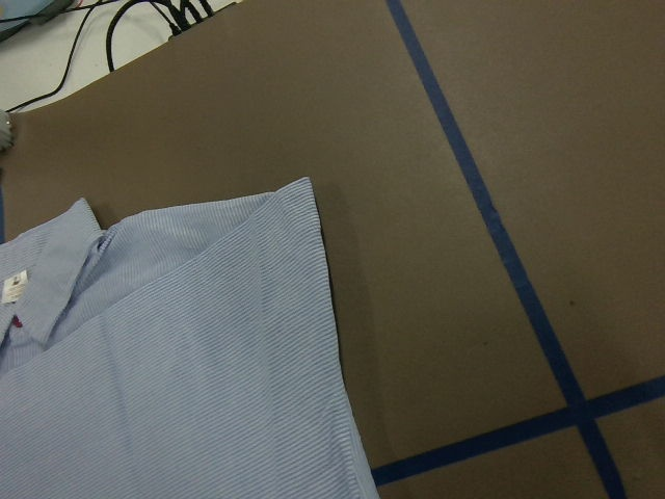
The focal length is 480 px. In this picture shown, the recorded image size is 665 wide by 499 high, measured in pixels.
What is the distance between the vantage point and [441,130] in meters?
0.337

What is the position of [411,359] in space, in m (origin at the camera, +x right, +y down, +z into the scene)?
(0.049, 0.069, 0.298)

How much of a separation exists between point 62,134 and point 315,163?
0.854 feet

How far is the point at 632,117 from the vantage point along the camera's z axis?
0.300 metres

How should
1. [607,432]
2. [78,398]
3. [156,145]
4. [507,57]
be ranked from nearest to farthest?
[607,432] < [507,57] < [78,398] < [156,145]

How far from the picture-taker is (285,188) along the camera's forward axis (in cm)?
34.9

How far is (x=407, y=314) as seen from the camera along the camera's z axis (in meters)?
0.307

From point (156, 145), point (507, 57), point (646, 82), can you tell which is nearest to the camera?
point (646, 82)

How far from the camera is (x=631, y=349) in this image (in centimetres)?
26.6

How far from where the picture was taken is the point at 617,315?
0.893 ft

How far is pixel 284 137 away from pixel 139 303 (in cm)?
16.9

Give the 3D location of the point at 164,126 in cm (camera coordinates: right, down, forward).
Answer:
(-14.6, -10.5, 41.6)

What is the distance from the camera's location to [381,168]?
34.2 centimetres

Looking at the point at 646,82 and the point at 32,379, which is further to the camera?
the point at 32,379

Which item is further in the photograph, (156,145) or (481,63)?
(156,145)

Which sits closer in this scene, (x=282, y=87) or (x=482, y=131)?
(x=482, y=131)

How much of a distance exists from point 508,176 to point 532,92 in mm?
63

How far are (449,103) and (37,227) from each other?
0.364 meters

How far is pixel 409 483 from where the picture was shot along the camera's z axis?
0.915 ft

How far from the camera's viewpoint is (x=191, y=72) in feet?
1.391

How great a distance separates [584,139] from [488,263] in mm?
100

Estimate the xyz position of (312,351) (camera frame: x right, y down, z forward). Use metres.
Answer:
(-0.014, 0.068, 0.314)

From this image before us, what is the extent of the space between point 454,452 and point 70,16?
727 millimetres
